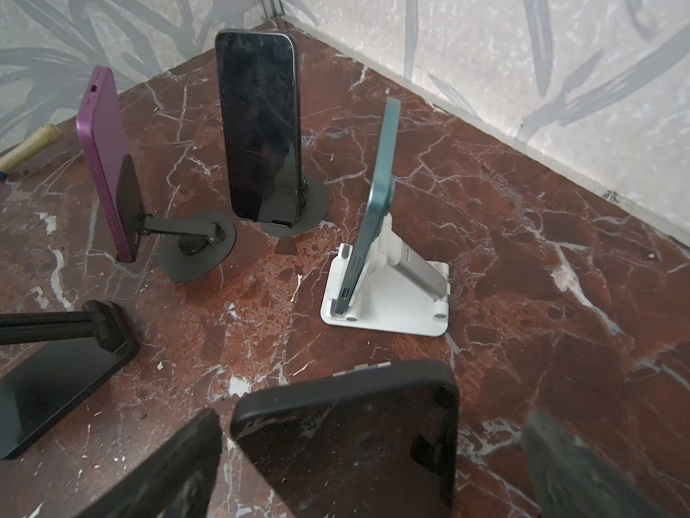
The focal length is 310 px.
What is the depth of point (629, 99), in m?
0.28
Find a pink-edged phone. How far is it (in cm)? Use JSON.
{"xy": [98, 119], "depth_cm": 20.0}
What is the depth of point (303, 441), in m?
0.10
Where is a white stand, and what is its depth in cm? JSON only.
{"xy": [393, 304], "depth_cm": 26.4}
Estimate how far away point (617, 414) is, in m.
0.21
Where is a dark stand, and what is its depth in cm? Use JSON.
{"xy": [43, 389], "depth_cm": 26.2}
